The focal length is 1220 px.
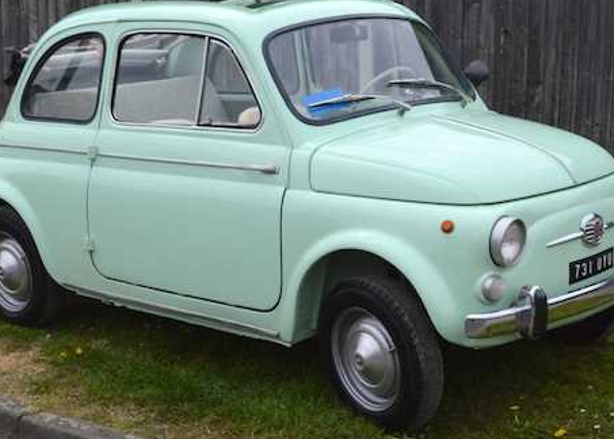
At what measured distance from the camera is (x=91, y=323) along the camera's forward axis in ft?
23.7

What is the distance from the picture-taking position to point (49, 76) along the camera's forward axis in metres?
6.88

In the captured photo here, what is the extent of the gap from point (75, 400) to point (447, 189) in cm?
220

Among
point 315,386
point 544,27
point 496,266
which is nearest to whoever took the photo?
point 496,266

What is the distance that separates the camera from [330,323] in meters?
5.48

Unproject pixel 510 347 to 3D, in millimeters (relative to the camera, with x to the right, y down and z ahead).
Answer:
(1070, 674, 6423)

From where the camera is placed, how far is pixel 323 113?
575 centimetres

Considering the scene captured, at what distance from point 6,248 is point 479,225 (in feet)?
10.6

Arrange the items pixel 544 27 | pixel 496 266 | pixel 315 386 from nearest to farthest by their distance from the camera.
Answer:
pixel 496 266 < pixel 315 386 < pixel 544 27

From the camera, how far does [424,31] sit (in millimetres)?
6579

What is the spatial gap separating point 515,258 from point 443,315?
1.28 feet

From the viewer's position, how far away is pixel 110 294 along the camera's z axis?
21.2 ft

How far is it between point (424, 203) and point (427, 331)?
0.54m

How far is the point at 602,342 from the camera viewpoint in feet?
21.2

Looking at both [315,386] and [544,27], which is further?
[544,27]

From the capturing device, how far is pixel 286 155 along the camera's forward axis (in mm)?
5589

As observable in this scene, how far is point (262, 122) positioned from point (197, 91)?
49 centimetres

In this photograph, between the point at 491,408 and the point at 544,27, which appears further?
the point at 544,27

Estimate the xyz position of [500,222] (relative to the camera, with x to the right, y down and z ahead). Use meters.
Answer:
(0.79, 0.01, 4.96)

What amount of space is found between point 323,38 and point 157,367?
6.18 ft

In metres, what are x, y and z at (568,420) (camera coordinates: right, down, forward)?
(1.17, 0.90, 5.45)

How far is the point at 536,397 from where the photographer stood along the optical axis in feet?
18.9
